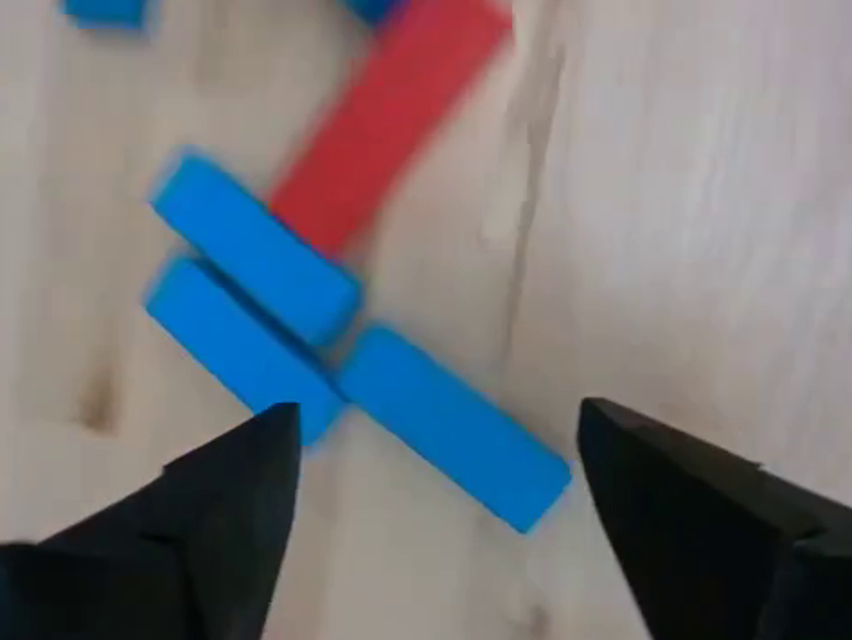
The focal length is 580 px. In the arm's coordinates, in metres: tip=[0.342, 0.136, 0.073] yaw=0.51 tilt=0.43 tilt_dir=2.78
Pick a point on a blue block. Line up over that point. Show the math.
Blue block: pixel (405, 389)
Where the gripper would land: (487, 379)
Error right in the picture ≈ -0.022 m
Error up in the picture ≈ -0.001 m
Picture right, in the arm's axes = (cos(yaw), sin(yaw)) = (cos(0.51), sin(0.51)) = (0.873, 0.488)
Picture up, in the arm's axes = (-sin(yaw), cos(yaw)) = (-0.488, 0.873)
Move = error right · picture right + error up · picture up = -0.022 · (0.873, 0.488) + (-0.001) · (-0.488, 0.873) = (-0.019, -0.012) m
New position = tip + move = (0.342, 0.136) + (-0.019, -0.012) = (0.323, 0.124) m
Length of the move = √((-0.019)² + (-0.012)²) = 0.022 m
Lined up to begin with (within 0.02 m)? 0.022 ≥ 0.02, so no
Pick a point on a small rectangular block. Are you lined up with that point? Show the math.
Small rectangular block: pixel (297, 284)
Where the gripper would land: (487, 379)
Error right in the picture ≈ -0.057 m
Error up in the picture ≈ 0.029 m
Picture right, in the arm's axes = (cos(yaw), sin(yaw)) = (cos(0.51), sin(0.51)) = (0.873, 0.488)
Picture up, in the arm's axes = (-sin(yaw), cos(yaw)) = (-0.488, 0.873)
Move = error right · picture right + error up · picture up = -0.057 · (0.873, 0.488) + 0.029 · (-0.488, 0.873) = (-0.064, -0.002) m
New position = tip + move = (0.342, 0.136) + (-0.064, -0.002) = (0.278, 0.134) m
Length of the move = √((-0.064)² + (-0.002)²) = 0.064 m
Lined up (within 0.02 m)? 0.064 ≥ 0.02, so no
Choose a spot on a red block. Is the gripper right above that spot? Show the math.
Red block: pixel (441, 38)
Where the gripper would land: (487, 379)
Error right in the picture ≈ -0.012 m
Error up in the picture ≈ 0.098 m
Picture right, in the arm's axes = (cos(yaw), sin(yaw)) = (cos(0.51), sin(0.51)) = (0.873, 0.488)
Picture up, in the arm's axes = (-sin(yaw), cos(yaw)) = (-0.488, 0.873)
Move = error right · picture right + error up · picture up = -0.012 · (0.873, 0.488) + 0.098 · (-0.488, 0.873) = (-0.058, 0.080) m
New position = tip + move = (0.342, 0.136) + (-0.058, 0.080) = (0.284, 0.216) m
Length of the move = √((-0.058)² + 0.080²) = 0.099 m
Lined up (within 0.02 m)? 0.099 ≥ 0.02, so no
